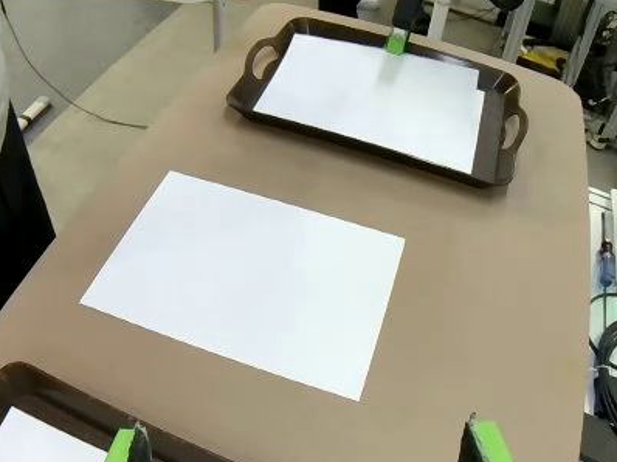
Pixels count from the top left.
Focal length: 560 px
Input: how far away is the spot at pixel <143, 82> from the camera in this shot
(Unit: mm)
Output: Roughly 2238 mm from the viewpoint.
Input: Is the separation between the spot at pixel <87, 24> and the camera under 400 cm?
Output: Yes
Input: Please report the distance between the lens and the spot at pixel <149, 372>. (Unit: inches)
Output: The spot at pixel <149, 372> sits about 19.5 in away.
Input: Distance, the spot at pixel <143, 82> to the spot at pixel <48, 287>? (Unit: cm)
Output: Close to 187.5 cm.
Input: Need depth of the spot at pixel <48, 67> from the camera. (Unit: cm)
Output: Close to 204.7 cm.
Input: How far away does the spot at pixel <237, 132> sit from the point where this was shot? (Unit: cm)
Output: Around 72.8 cm.
